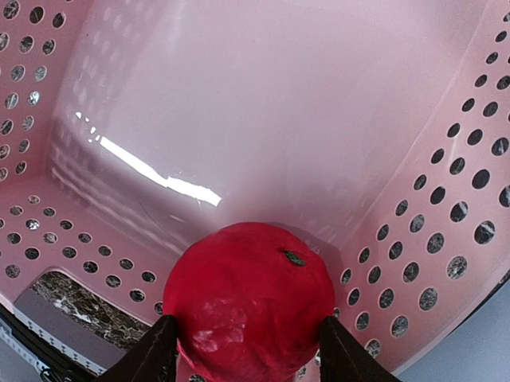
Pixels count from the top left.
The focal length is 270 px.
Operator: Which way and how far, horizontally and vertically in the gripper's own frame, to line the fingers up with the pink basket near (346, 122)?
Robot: 4.7 cm to the right, then 6.4 cm up
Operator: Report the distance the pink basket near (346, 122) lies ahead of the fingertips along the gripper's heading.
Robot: 6.3 cm
